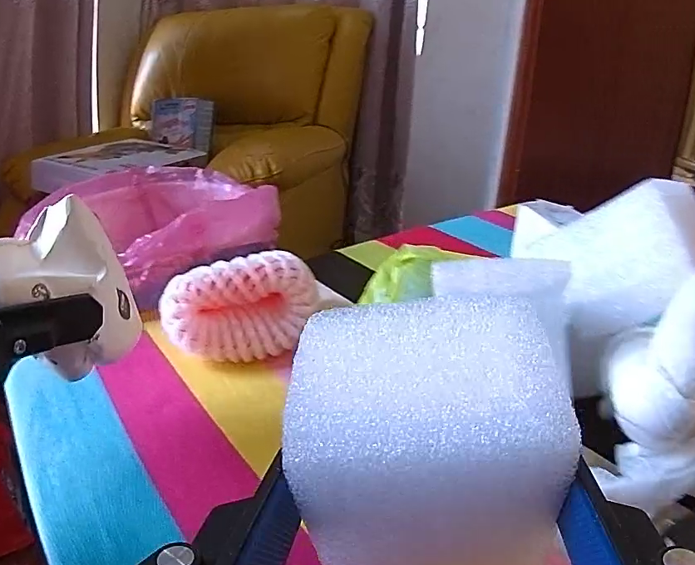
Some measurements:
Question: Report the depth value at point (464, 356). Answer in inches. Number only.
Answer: 4.3

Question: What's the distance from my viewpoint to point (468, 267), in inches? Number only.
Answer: 7.2

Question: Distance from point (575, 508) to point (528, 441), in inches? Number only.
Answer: 0.8

